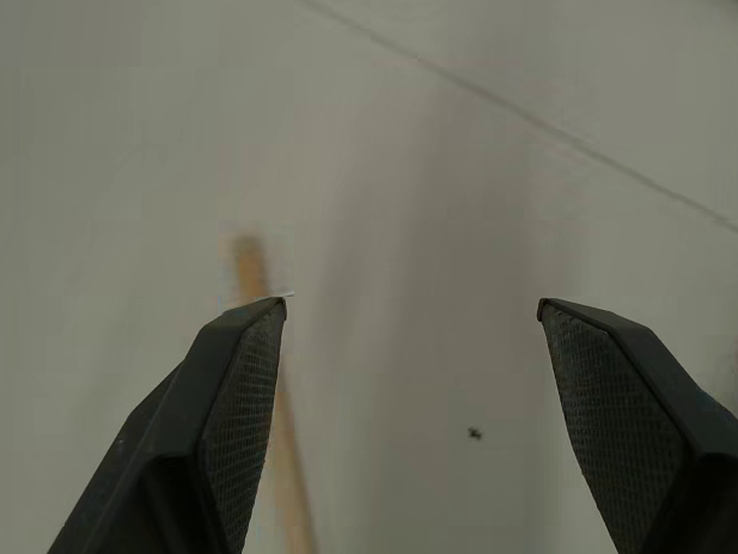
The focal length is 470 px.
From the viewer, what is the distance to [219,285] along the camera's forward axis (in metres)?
0.171

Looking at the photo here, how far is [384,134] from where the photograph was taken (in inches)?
8.14

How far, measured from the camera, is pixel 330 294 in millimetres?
181

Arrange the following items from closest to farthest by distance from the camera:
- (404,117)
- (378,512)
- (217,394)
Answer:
(217,394) → (378,512) → (404,117)

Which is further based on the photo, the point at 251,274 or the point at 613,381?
the point at 251,274

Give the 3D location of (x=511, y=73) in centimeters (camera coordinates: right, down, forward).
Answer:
(7.0, -10.0, 23.3)

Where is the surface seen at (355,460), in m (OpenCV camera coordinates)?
(-0.005, 0.064, 0.165)

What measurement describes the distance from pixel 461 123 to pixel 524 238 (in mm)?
60

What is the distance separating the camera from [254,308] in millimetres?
94

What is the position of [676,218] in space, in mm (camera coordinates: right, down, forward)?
(151, -29, 231)

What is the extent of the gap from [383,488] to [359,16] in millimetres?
204

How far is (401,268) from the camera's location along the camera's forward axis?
19.0 cm

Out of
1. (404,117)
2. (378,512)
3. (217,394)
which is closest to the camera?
(217,394)

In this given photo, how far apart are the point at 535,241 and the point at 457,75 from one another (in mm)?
87

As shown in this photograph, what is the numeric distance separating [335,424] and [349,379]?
1.6 centimetres

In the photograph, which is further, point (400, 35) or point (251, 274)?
point (400, 35)

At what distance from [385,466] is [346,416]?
22 mm

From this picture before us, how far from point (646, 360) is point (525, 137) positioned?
6.96 inches

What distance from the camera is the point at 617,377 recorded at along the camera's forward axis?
0.239ft

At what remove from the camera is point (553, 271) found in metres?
0.206

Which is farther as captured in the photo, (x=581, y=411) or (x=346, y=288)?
(x=346, y=288)

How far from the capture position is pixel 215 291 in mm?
170

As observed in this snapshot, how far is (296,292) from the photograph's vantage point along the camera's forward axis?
178 millimetres
